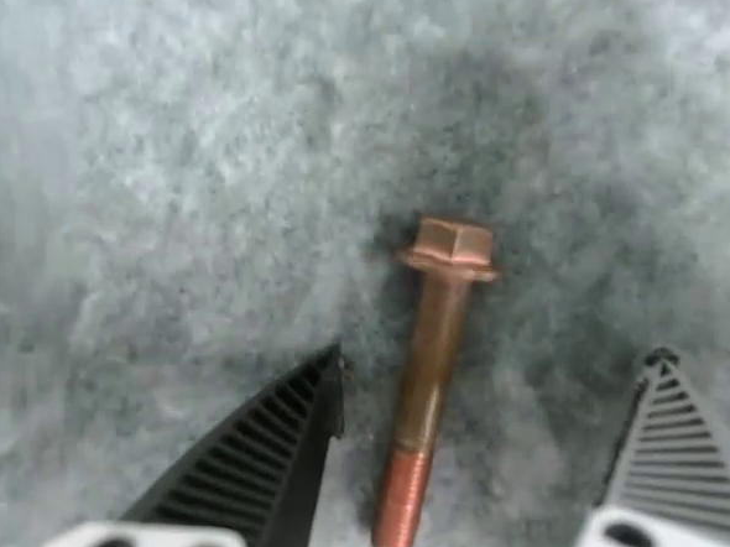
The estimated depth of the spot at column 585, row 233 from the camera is 11.7 cm.
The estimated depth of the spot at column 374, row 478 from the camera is 12.9 cm.
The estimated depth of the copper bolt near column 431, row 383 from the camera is 11.6 cm.
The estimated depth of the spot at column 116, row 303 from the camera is 12.6 cm.
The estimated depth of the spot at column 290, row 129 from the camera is 11.7 cm.
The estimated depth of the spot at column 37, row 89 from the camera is 12.0 cm.
